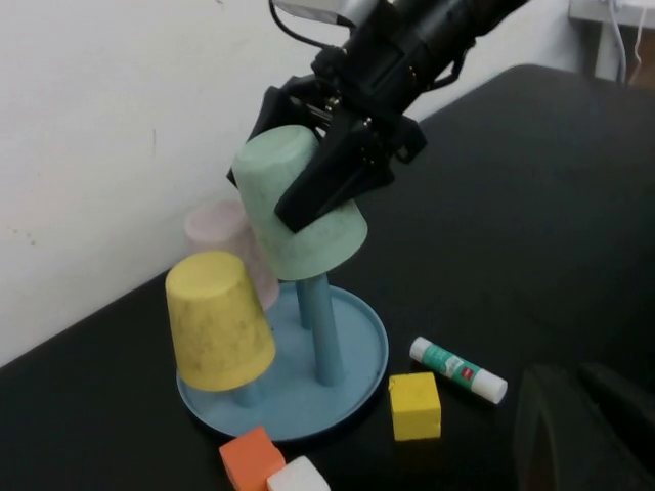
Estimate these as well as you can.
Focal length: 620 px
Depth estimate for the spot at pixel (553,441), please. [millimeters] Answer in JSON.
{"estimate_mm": 89}
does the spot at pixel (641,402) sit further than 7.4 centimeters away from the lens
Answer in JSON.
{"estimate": true}
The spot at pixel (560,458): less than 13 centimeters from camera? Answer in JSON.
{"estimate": true}
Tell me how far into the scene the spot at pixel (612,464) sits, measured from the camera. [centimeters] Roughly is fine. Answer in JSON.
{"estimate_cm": 8}
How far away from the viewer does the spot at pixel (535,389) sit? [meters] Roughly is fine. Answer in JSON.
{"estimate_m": 0.11}
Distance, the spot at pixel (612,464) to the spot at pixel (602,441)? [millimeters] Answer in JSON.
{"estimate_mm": 6}
